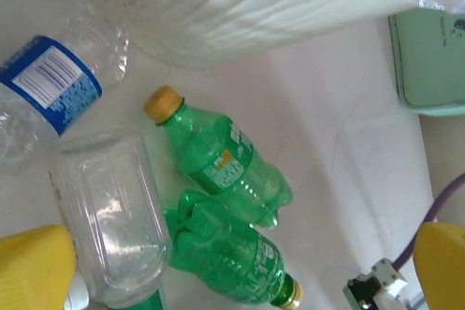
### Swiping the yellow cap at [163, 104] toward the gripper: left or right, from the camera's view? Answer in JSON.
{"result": "right"}

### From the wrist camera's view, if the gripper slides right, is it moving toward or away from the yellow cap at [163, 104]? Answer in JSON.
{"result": "away from"}

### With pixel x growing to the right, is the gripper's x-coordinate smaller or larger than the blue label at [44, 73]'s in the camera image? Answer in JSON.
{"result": "larger"}

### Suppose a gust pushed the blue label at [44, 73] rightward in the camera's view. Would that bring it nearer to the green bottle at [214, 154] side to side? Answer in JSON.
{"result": "yes"}

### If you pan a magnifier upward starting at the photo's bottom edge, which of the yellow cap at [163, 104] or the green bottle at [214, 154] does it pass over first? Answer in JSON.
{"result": "the green bottle"}

